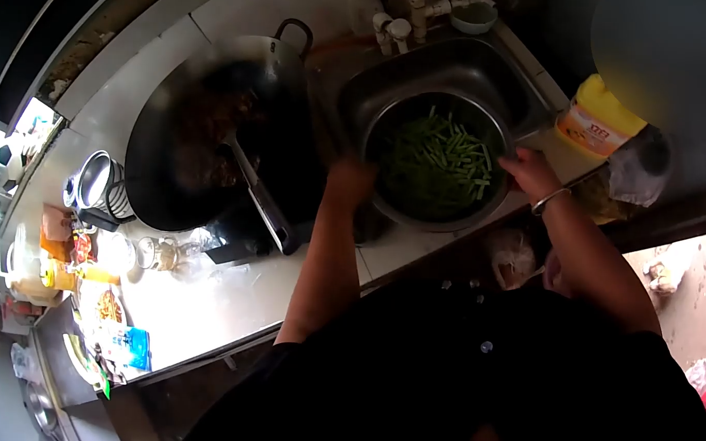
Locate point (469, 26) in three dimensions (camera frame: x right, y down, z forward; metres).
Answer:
(0.273, -0.494, 0.655)

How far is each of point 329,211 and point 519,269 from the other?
101.0 centimetres

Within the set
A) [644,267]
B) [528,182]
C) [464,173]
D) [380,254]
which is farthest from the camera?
[644,267]

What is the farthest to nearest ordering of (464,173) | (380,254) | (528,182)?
(380,254)
(464,173)
(528,182)

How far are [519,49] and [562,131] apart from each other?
28.3cm

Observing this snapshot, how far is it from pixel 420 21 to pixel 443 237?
19.89 inches

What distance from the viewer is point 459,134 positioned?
53.6 centimetres

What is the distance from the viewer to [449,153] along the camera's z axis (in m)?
0.533

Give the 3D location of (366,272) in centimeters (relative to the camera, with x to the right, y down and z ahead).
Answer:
(2.4, 10.1, 61.7)

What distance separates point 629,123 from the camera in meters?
0.401

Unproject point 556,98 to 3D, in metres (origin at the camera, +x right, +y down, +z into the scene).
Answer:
(0.483, -0.302, 0.614)

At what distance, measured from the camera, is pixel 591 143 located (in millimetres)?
500

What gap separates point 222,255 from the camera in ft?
2.084

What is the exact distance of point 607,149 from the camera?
49.2 centimetres

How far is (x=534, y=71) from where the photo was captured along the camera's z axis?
0.639 metres

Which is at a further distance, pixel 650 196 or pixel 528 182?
pixel 650 196

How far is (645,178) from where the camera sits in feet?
1.714

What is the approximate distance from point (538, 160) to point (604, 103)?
202mm

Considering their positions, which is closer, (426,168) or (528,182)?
(528,182)

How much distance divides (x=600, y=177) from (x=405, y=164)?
525 millimetres

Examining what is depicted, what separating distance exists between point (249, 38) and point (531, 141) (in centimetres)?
62.2

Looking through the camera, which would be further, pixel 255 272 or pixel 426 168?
pixel 255 272

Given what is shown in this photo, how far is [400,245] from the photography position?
2.017 ft
